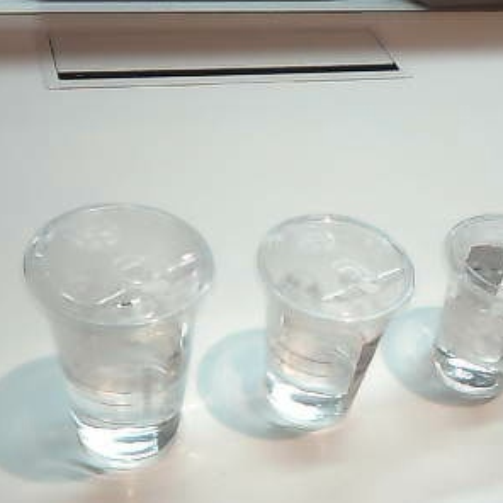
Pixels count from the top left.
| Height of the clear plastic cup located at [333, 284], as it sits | 126 mm |
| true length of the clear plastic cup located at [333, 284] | 137 mm |
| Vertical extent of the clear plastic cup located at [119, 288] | 149 mm |
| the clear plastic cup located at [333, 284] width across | 75 mm |
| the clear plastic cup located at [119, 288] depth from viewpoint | 394 mm |
